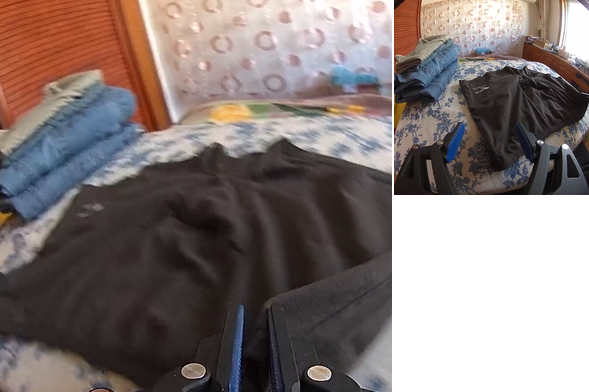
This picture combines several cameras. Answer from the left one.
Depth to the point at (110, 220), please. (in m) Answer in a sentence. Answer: In camera coordinates, the point at (110, 220) has a depth of 0.311 meters.
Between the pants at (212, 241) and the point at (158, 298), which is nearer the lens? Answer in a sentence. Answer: When the point at (158, 298) and the pants at (212, 241) are compared by distance to the camera, the closer is the point at (158, 298).
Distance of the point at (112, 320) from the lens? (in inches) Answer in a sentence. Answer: In this image, the depth of the point at (112, 320) is roughly 7.9 inches.
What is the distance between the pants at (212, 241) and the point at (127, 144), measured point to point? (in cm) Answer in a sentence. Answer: Measured in 3D, the distance from the pants at (212, 241) to the point at (127, 144) is 36.5 centimeters.
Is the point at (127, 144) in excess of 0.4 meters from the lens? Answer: yes
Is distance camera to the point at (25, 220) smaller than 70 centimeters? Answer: yes
